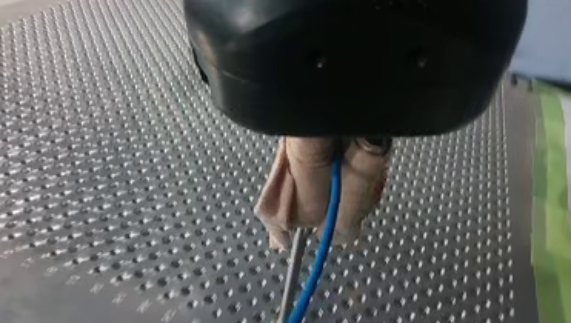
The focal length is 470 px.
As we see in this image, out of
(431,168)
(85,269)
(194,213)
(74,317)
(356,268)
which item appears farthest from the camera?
(431,168)

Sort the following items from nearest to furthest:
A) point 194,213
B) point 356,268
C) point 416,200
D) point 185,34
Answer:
1. point 356,268
2. point 194,213
3. point 416,200
4. point 185,34

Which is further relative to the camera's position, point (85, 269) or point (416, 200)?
point (416, 200)

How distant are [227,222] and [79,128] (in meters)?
0.211

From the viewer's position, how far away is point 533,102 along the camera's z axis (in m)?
0.721

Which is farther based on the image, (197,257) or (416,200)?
(416,200)

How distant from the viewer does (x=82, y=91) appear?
1.890 ft

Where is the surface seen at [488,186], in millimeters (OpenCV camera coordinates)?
(229, 29, 521)

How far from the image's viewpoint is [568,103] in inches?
28.91

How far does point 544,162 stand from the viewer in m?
0.580

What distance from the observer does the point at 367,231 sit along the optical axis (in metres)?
0.437

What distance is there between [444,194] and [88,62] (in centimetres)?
48.1

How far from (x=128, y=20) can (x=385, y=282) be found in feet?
1.964

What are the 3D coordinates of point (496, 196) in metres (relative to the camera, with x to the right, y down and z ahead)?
(0.232, 0.038, 0.508)

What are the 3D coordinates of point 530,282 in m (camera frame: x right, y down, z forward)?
(0.220, 0.109, 0.411)

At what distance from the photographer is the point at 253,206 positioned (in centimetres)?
44.7

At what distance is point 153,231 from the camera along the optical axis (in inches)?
15.98

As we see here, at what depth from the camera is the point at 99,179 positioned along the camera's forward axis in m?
0.454

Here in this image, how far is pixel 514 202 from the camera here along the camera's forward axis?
0.504 m

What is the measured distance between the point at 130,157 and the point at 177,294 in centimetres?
18.2

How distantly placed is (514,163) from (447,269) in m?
0.230

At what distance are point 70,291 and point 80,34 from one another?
469 millimetres
